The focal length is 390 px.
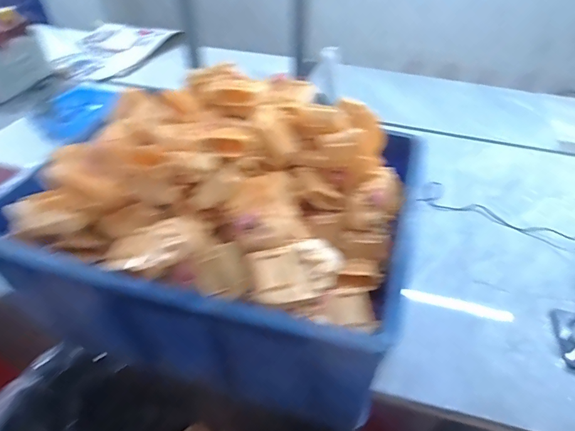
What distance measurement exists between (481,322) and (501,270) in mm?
132

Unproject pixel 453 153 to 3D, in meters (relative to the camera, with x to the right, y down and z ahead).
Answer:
(0.442, -0.166, 1.012)

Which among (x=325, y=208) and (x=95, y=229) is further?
(x=325, y=208)

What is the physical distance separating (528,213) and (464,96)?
54.2 centimetres

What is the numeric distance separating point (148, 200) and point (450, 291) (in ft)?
1.729

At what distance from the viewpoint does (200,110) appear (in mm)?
569

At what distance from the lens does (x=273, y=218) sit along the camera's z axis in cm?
45.0

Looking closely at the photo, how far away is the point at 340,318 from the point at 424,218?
430 millimetres

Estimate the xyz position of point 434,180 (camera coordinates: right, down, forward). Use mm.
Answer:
(358, -85, 930)

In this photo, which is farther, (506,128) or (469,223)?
(506,128)

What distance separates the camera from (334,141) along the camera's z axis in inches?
20.33

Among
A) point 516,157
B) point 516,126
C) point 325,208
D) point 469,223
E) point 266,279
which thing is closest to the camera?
point 266,279

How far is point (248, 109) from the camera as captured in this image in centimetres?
57.8

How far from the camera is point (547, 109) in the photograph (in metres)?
1.188

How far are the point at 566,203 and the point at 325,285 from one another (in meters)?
0.769

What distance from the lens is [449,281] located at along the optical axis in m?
0.705

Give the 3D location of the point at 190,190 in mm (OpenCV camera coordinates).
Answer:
(-114, -30, 476)

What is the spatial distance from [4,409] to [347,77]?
1.121 metres

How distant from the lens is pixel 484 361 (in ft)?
1.968

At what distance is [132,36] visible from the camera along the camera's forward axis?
160.8cm

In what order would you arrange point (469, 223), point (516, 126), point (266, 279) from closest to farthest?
1. point (266, 279)
2. point (469, 223)
3. point (516, 126)

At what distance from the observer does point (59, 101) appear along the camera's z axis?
3.844 feet

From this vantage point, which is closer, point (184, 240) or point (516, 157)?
point (184, 240)
